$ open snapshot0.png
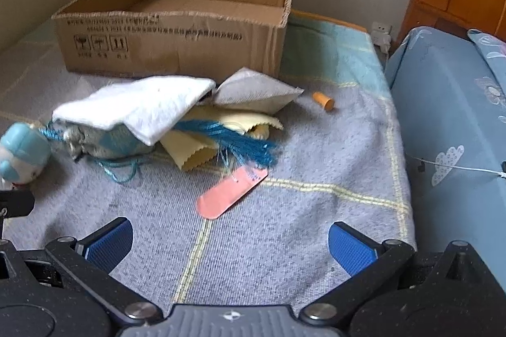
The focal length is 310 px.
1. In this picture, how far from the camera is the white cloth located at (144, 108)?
208 millimeters.
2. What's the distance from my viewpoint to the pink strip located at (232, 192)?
227 millimeters.
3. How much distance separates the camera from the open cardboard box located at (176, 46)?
282 millimeters.
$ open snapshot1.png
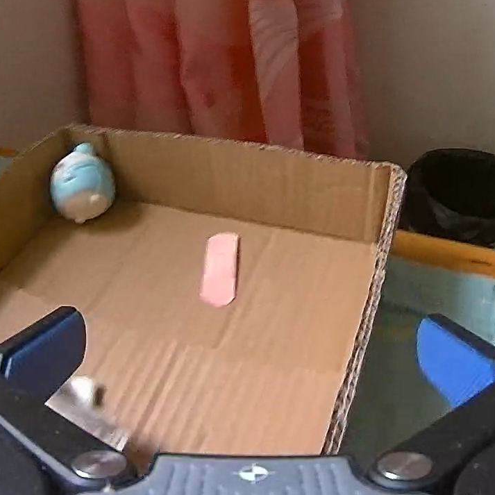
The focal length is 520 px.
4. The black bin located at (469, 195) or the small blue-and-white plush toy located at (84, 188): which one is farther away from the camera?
The black bin.
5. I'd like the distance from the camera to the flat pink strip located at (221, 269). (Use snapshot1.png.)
330 millimeters.
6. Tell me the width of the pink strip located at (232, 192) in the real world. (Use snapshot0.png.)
21 millimeters.
